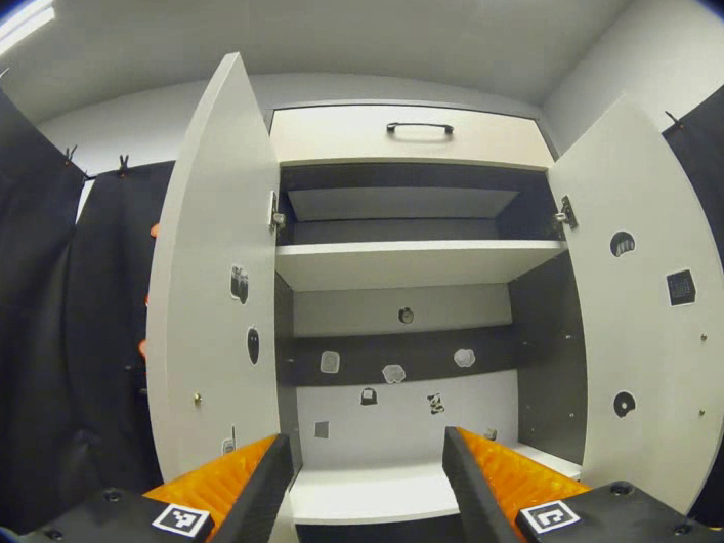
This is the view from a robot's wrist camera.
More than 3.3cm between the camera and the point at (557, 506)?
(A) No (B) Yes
B

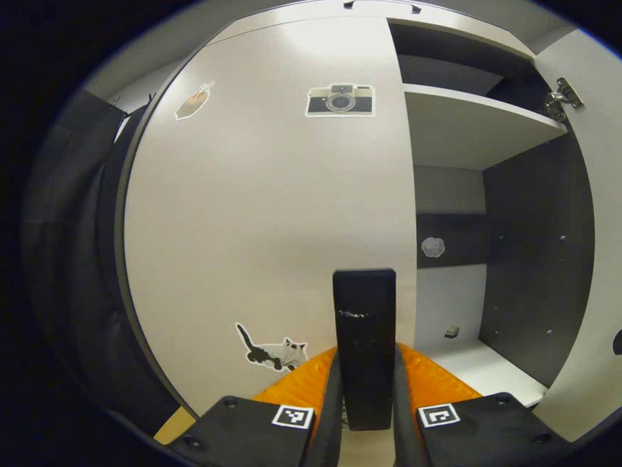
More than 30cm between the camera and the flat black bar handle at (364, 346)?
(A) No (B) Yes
A

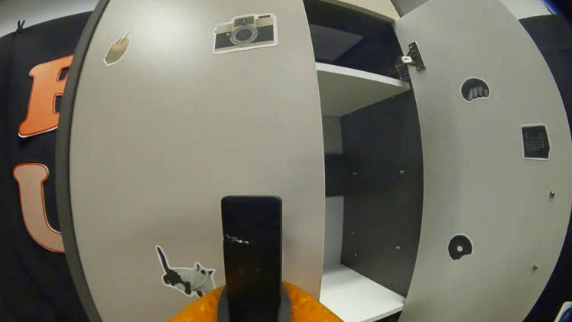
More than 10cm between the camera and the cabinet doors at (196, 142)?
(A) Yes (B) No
A

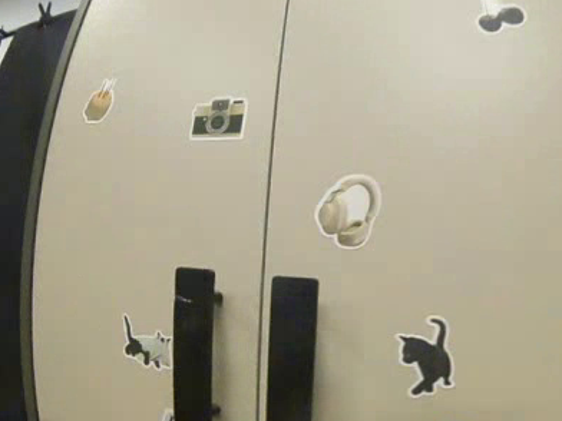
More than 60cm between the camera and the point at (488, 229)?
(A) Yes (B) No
B

